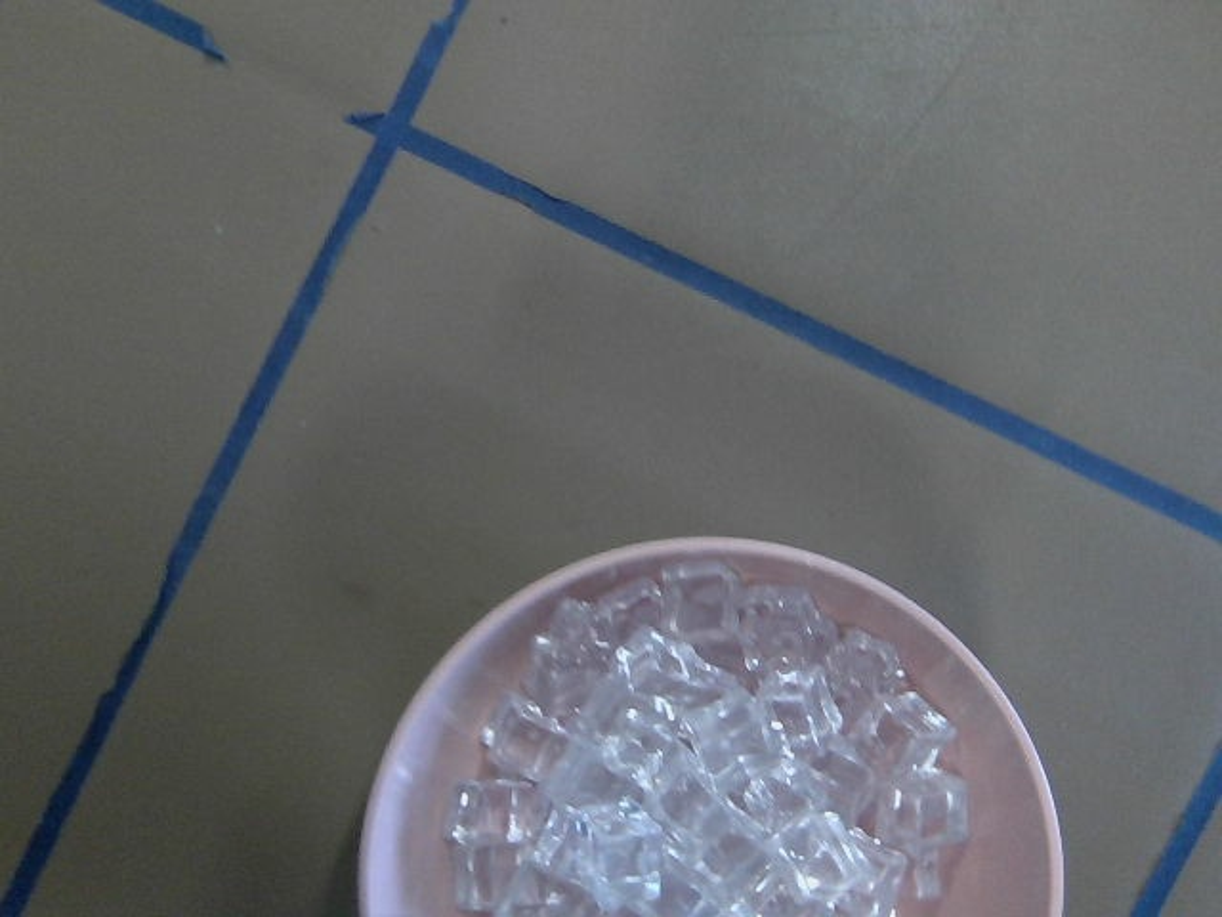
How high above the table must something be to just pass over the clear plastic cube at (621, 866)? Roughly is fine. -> Its top is 7 cm up.
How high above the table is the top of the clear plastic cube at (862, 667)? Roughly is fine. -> It reaches 5 cm.
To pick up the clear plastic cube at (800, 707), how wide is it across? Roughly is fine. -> Close to 2 cm.
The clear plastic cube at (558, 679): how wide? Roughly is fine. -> Somewhere near 2 cm.
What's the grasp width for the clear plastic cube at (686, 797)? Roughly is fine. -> Approximately 2 cm.
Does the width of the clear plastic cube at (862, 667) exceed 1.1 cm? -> Yes.
